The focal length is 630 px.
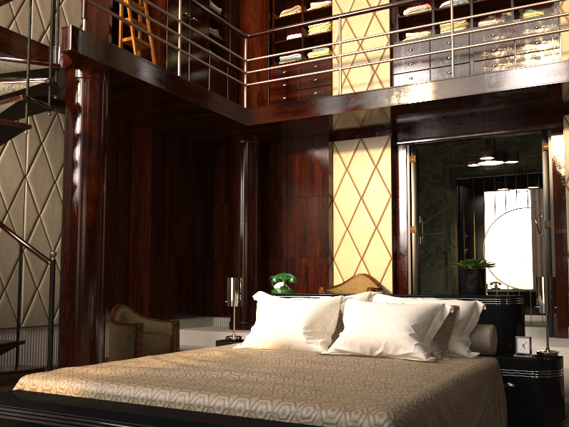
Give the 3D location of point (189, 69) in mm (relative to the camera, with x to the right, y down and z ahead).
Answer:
(-930, -1414, 6252)

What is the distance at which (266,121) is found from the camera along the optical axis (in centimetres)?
589

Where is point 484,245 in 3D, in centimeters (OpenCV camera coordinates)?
(233, 38, 745)

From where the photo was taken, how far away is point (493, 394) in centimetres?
281

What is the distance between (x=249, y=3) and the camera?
7.06m

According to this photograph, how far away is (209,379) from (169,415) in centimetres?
37

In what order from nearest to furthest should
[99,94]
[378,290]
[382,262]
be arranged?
[99,94], [378,290], [382,262]

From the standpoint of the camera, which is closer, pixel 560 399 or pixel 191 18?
pixel 560 399

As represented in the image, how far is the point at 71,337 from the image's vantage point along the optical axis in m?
4.17

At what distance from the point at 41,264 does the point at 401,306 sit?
3248mm

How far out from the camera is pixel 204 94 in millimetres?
5366

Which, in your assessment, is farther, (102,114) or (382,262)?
(382,262)

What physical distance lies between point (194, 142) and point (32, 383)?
4.52 metres

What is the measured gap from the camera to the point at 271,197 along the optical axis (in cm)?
652

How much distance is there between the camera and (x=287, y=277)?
4088 mm

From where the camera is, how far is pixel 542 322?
22.9 feet

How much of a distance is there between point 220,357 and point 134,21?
145 inches

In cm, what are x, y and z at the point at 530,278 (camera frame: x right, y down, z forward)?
(277, 73, 718)

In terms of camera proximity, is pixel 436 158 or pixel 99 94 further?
pixel 436 158

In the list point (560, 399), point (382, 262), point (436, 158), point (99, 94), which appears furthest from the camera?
point (436, 158)

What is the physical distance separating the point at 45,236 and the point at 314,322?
2900 millimetres

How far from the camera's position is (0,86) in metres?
4.01

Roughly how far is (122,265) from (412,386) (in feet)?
13.9
